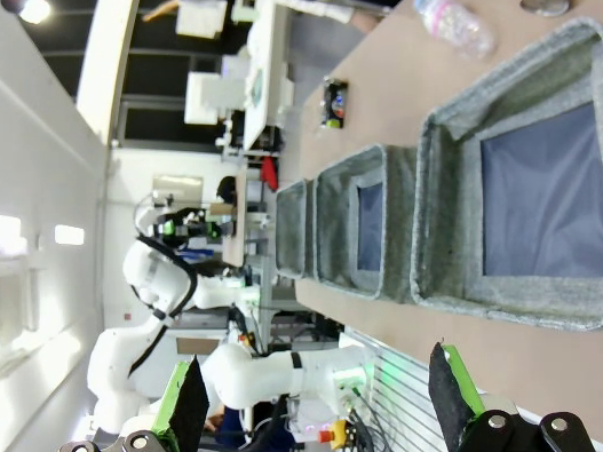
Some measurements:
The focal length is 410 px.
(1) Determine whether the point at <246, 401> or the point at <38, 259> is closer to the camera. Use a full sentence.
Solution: Between the point at <246, 401> and the point at <38, 259>, the one that comes first in depth is the point at <246, 401>.
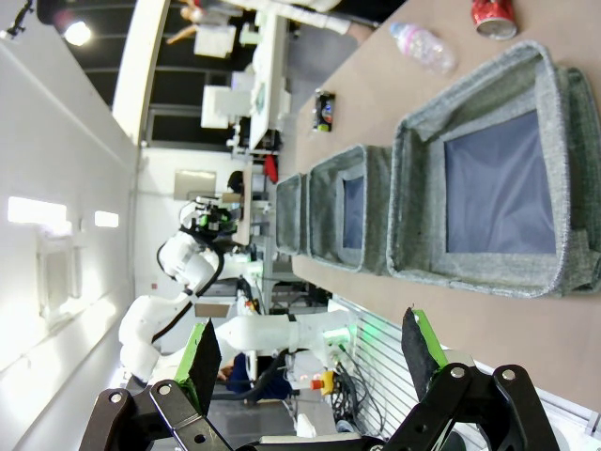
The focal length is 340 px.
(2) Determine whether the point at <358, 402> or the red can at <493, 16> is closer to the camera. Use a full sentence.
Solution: Between the point at <358, 402> and the red can at <493, 16>, the one that comes first in depth is the red can at <493, 16>.
